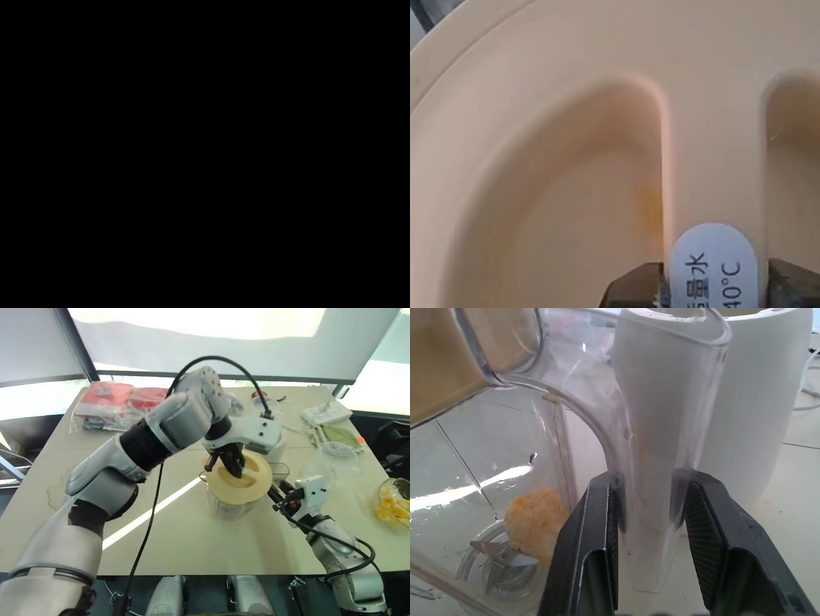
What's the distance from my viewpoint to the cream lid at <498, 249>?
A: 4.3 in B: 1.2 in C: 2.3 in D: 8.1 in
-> A: 4.3 in
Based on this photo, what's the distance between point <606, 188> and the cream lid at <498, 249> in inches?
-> 0.9 in.
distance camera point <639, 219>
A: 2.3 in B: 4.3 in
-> B: 4.3 in
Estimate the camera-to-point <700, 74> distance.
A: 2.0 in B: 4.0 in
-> B: 4.0 in
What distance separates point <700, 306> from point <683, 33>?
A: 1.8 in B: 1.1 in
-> A: 1.8 in
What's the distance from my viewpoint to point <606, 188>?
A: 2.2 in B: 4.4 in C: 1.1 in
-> B: 4.4 in
